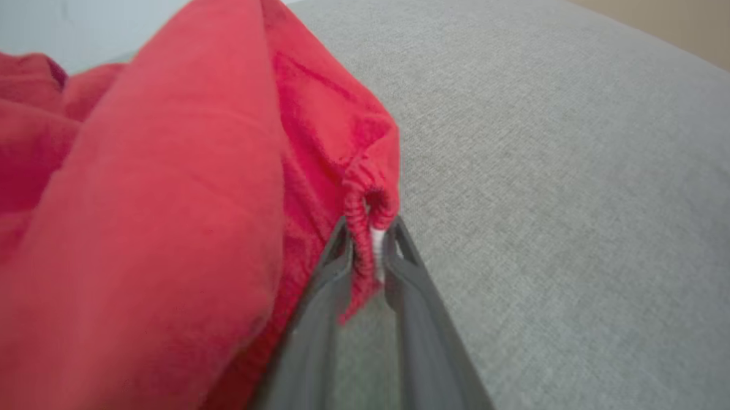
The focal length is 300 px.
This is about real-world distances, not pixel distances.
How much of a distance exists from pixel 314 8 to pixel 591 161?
23.1 centimetres

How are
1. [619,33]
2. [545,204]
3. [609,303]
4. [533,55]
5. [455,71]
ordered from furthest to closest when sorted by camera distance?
[619,33] → [533,55] → [455,71] → [545,204] → [609,303]

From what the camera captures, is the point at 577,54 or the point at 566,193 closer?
the point at 566,193

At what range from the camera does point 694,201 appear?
151 mm

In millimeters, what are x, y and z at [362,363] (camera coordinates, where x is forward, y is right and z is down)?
(88, 0, 48)

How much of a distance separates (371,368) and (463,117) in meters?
0.133

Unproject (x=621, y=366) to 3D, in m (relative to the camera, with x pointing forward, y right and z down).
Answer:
(0.097, 0.089, 0.056)

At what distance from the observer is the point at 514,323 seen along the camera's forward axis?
0.101m

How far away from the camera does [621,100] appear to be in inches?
7.82

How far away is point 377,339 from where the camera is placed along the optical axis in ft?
0.304

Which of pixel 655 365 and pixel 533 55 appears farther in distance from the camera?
pixel 533 55

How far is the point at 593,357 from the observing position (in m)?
0.098

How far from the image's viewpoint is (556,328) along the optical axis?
102 mm

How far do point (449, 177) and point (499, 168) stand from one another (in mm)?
27

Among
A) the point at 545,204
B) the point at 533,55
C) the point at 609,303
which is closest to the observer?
the point at 609,303

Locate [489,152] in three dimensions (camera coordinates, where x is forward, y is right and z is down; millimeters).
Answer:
(149, 62, -26)

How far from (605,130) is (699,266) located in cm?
8.7

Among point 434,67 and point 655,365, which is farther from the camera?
point 434,67

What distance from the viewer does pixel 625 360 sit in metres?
0.099

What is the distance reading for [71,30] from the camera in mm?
279

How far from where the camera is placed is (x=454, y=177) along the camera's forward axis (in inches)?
5.35

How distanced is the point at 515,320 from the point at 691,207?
0.435ft

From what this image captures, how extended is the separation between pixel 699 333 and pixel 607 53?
0.765 feet
